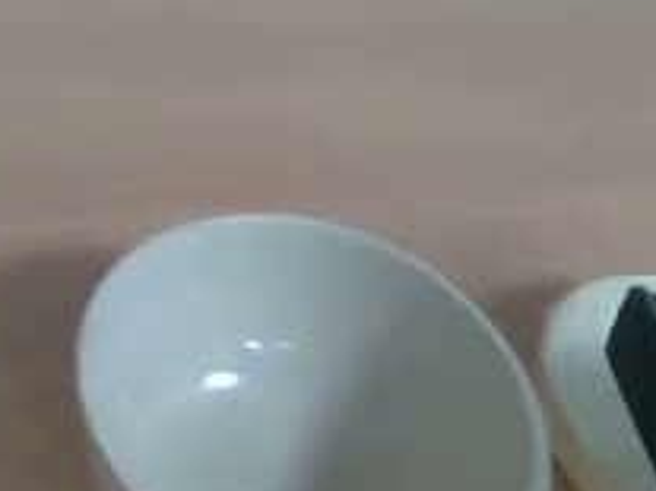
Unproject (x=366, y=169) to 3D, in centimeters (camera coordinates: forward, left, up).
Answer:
(49.9, -1.5, 3.5)

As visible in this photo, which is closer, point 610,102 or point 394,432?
point 394,432

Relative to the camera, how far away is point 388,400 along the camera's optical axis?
35.0cm

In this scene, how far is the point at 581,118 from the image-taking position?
23.70 inches

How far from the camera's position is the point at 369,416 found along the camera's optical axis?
35.3 centimetres

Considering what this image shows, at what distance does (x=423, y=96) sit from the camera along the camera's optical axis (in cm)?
56.5

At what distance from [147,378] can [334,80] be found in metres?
0.264

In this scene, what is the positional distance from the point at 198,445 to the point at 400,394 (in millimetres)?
70

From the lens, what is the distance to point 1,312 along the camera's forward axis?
1.171ft

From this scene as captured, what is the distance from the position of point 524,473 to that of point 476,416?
3.2cm

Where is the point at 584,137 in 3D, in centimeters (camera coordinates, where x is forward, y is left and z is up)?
(58.9, -13.3, 5.5)

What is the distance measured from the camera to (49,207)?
40.6 cm

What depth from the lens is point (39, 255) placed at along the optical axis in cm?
38.5

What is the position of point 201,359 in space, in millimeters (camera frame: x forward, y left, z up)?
(346, 44, -38)

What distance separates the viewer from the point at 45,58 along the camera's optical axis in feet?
1.573

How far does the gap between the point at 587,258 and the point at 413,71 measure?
5.72 inches

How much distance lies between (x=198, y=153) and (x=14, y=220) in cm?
9.9

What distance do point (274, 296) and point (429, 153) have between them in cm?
20.0

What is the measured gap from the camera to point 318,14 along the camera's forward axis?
0.595 metres
